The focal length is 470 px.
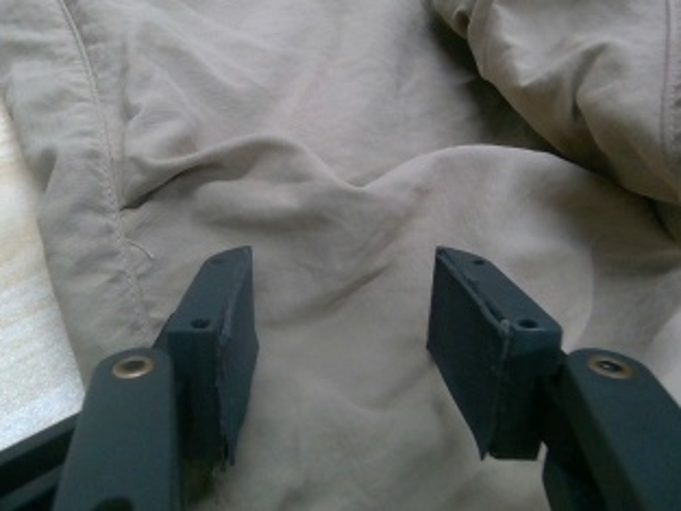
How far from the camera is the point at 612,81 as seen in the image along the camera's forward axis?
142 millimetres

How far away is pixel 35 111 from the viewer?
10.1 centimetres

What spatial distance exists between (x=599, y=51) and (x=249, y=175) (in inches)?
4.40

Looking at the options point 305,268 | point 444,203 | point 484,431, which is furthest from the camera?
point 444,203

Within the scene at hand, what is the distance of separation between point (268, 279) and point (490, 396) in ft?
0.156

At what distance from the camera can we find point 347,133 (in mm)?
142

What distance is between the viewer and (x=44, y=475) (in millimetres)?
57

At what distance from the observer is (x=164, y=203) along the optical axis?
3.86 inches

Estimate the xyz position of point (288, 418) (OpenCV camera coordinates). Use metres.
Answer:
(-0.010, 0.030, 0.085)

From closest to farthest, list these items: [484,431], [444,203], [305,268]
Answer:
[484,431], [305,268], [444,203]

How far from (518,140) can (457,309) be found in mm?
114

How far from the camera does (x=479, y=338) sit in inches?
3.09

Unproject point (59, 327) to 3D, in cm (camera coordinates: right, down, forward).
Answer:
(-5.4, 1.4, 8.6)

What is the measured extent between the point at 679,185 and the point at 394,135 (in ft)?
0.253

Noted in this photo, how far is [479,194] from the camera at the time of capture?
0.140 metres

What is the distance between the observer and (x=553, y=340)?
71 mm

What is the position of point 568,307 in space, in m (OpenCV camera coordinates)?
(0.061, 0.014, 0.133)

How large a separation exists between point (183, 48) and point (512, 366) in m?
0.121

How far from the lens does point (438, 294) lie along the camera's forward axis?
9.6cm

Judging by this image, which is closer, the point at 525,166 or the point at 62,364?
the point at 62,364

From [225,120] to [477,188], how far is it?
0.074m

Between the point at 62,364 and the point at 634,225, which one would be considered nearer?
the point at 62,364

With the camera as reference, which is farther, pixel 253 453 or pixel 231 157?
pixel 231 157
